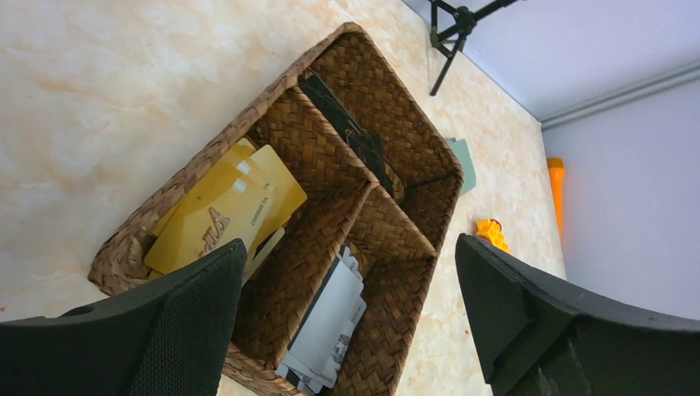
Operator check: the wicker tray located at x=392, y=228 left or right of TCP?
Right
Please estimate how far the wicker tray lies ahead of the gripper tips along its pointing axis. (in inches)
4 inches
